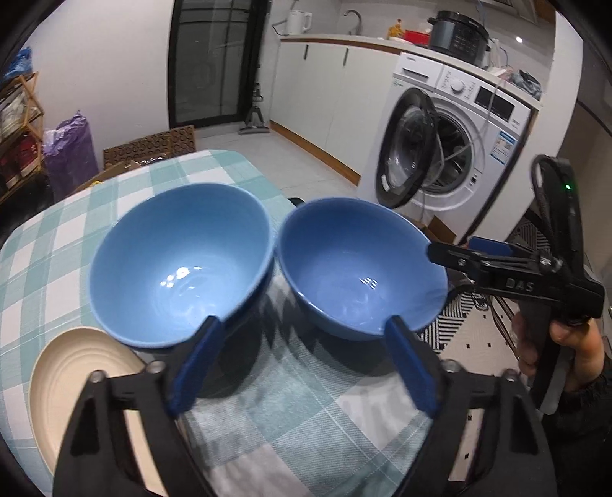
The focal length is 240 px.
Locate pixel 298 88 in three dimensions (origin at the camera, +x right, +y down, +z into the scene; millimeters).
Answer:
(-40, -1174, 1365)

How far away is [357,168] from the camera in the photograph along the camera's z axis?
127.6 centimetres

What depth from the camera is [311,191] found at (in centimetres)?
125.6

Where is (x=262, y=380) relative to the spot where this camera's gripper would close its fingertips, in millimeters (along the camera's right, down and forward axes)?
(-39, 84, 65)

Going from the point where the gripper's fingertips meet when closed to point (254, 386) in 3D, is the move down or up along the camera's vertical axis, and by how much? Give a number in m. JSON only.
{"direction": "down", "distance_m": 0.088}

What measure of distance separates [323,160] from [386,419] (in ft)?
5.02

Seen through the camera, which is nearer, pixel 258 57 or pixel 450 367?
pixel 450 367

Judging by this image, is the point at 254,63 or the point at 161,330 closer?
the point at 161,330

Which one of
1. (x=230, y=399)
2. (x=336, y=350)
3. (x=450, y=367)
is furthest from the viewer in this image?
(x=336, y=350)

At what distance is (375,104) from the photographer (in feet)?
3.23

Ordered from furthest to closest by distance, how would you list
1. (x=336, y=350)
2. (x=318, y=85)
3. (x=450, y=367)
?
1. (x=318, y=85)
2. (x=336, y=350)
3. (x=450, y=367)

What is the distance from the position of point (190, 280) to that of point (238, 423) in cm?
15.2

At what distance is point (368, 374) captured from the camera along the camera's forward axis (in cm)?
21.3

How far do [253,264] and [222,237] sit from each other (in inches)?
2.09

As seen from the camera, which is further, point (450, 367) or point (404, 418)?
point (404, 418)

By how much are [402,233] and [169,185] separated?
0.40 m

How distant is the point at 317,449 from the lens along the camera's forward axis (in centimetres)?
15.5

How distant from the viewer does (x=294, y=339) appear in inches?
9.07

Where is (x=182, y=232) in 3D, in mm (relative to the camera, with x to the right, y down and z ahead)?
(-133, -24, 232)

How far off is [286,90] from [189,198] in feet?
5.66

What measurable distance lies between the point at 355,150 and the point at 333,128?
223mm

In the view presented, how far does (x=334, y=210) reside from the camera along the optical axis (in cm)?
25.9

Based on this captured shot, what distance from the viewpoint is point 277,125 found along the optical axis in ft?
5.70

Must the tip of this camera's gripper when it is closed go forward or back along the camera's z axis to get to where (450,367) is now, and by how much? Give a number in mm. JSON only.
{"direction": "back", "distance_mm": 62}

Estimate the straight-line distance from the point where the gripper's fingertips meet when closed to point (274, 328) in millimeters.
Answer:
118

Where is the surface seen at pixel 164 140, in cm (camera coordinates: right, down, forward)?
(-67.7, -55.1, 89.3)

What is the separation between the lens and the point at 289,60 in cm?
130.1
